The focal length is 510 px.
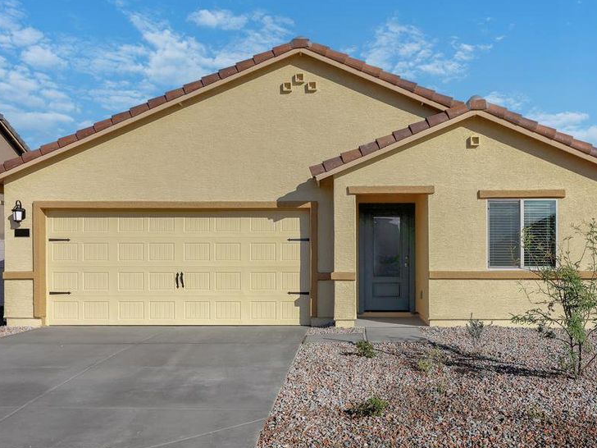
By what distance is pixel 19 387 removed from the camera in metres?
6.29

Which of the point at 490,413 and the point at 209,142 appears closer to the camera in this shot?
the point at 490,413

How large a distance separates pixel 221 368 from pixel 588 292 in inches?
187

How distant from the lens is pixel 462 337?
328 inches

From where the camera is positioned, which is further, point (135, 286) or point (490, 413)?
point (135, 286)

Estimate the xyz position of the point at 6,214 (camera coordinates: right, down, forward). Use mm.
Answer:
(-5777, -187, 10348)

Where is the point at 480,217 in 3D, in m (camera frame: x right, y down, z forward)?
(3.33, -0.11, 9.30)

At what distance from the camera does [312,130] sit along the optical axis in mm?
10403

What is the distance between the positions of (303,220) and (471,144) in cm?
350

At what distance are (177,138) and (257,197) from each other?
2017 millimetres

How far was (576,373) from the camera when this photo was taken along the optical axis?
19.8 feet

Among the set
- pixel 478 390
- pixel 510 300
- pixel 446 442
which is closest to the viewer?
pixel 446 442

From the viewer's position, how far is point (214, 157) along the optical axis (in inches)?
409

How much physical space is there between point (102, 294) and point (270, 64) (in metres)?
5.73

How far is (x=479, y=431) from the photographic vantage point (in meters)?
4.58

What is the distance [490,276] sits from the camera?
30.2 ft

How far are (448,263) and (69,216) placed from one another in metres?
7.50

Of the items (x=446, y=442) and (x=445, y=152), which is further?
(x=445, y=152)

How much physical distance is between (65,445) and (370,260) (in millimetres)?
7345

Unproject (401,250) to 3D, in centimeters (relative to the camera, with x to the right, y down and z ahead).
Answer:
(219, 57, 1089)

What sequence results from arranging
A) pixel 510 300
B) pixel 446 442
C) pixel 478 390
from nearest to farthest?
pixel 446 442, pixel 478 390, pixel 510 300

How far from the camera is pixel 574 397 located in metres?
5.41

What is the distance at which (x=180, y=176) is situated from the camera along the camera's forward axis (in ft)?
34.1
